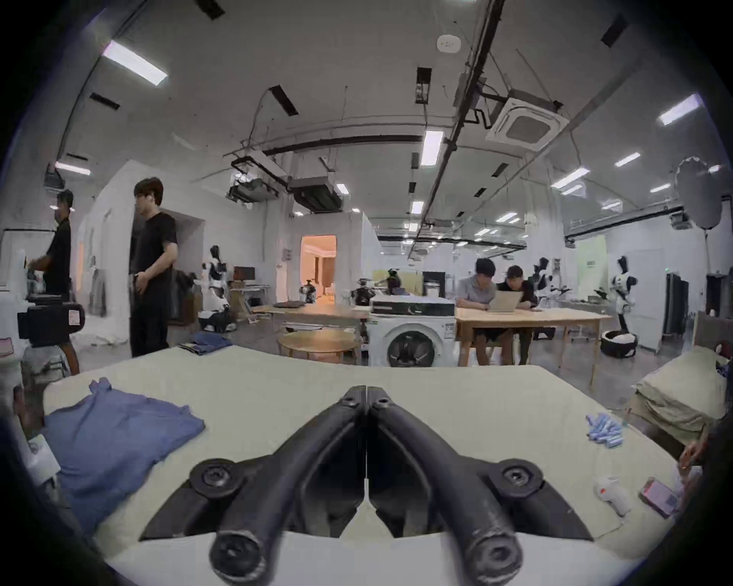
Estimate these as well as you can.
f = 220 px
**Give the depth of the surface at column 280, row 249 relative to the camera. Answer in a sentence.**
Relative to the camera, the surface at column 280, row 249 sits at a depth of 6.10 m.

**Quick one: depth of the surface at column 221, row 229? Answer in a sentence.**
Relative to the camera, the surface at column 221, row 229 sits at a depth of 4.57 m.

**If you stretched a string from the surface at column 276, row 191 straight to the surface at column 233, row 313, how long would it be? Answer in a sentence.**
Between the surface at column 276, row 191 and the surface at column 233, row 313, the distance is 3.98 m.

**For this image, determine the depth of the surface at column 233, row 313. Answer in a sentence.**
The estimated depth of the surface at column 233, row 313 from the camera is 3.58 m.

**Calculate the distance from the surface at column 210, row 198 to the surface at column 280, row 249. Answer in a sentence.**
The direct distance between the surface at column 210, row 198 and the surface at column 280, row 249 works out to 2.56 m.

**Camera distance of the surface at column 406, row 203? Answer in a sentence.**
From the lens, the surface at column 406, row 203 is about 8.43 m away.

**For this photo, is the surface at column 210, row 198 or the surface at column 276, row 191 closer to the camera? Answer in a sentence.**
In this photo, of the surface at column 210, row 198 and the surface at column 276, row 191, the one closer to the camera is the surface at column 210, row 198.

